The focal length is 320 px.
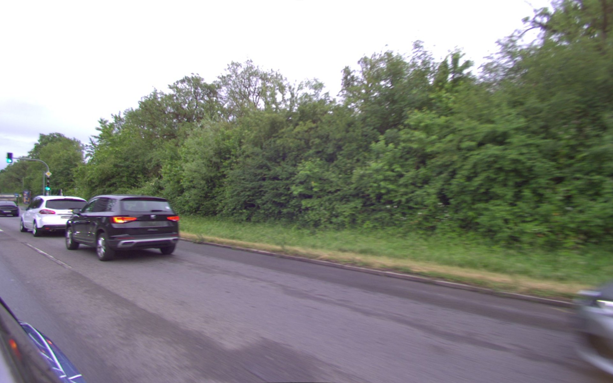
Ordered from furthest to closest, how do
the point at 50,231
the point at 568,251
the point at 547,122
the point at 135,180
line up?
the point at 135,180, the point at 50,231, the point at 547,122, the point at 568,251

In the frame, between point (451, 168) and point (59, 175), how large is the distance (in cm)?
9179

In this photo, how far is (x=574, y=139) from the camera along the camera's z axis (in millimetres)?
8186

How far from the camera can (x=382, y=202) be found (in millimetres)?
11978

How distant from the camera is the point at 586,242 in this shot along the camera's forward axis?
713 centimetres

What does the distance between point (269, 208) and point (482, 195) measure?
8316mm

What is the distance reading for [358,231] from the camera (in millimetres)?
11388

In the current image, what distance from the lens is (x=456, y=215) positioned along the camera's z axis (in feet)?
31.3

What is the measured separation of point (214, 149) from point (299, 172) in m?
5.54

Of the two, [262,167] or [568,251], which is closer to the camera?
[568,251]

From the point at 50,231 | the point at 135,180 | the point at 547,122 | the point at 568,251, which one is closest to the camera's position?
the point at 568,251

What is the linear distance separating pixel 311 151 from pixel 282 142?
136cm

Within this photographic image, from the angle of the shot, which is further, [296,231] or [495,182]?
[296,231]

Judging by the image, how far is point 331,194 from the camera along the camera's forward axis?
12392 millimetres

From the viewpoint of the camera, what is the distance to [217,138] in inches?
758

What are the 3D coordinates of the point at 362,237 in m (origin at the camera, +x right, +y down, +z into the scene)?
(2.00, 1.52, 10.51)

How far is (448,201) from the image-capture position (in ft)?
34.3

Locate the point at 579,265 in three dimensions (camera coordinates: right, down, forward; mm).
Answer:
(5850, 1539, 6699)

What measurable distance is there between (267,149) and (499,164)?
31.3 ft

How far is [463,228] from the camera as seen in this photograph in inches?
371

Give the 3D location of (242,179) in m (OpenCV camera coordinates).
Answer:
(-3.05, -0.53, 16.41)

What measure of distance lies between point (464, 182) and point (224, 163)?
12704mm

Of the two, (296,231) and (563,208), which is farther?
(296,231)
